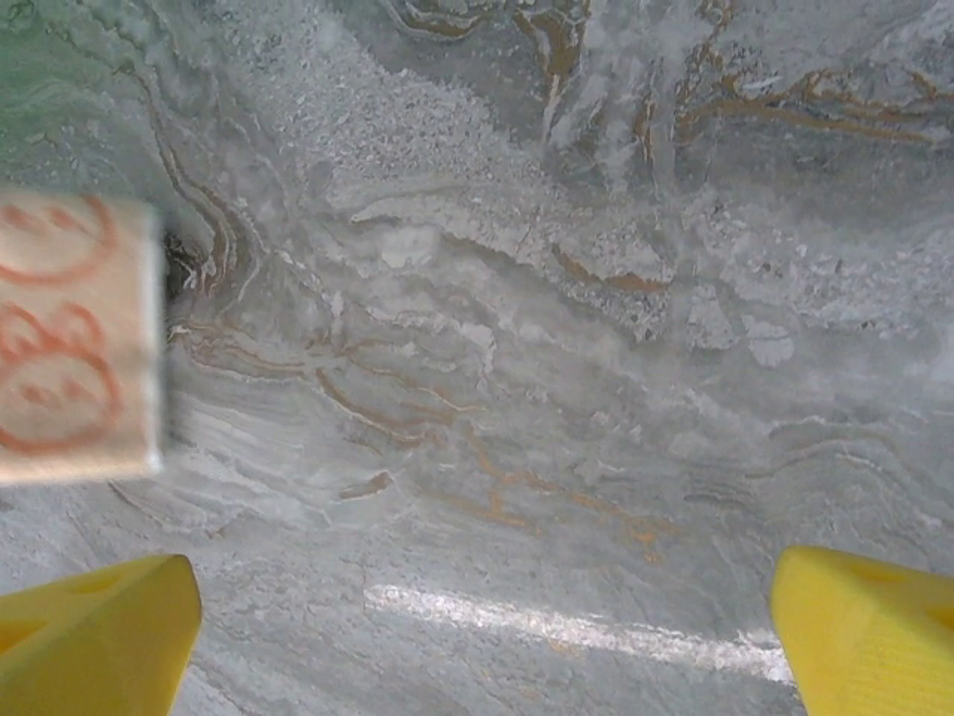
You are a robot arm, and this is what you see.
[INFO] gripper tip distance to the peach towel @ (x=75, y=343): 0.23 meters
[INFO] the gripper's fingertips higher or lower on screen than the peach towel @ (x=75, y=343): lower
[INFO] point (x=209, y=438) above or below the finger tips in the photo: above
